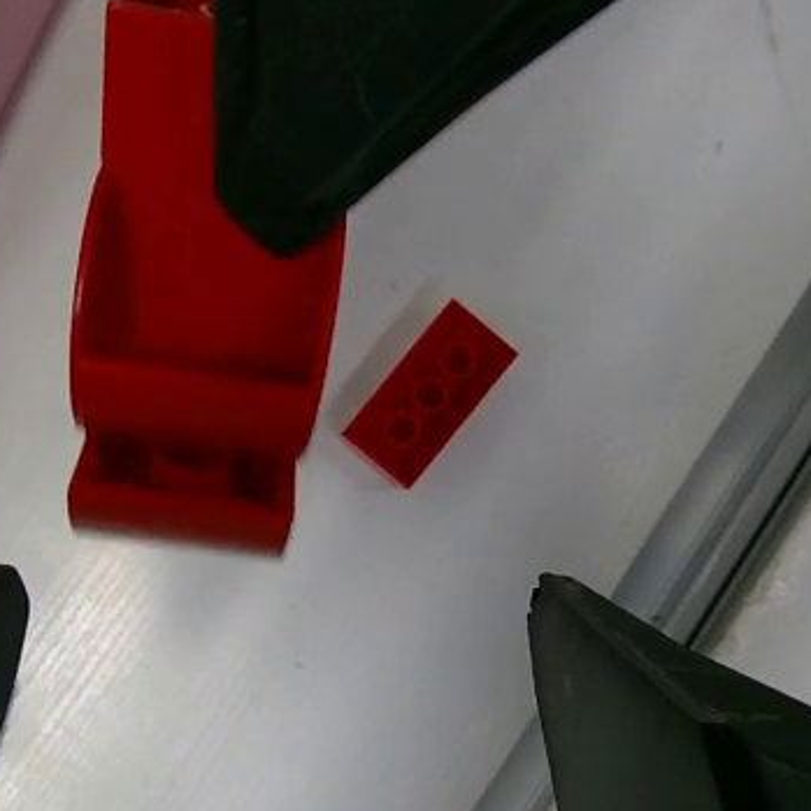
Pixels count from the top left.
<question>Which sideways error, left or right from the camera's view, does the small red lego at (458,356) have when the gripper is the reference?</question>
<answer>right</answer>
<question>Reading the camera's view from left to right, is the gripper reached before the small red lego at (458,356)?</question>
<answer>yes</answer>
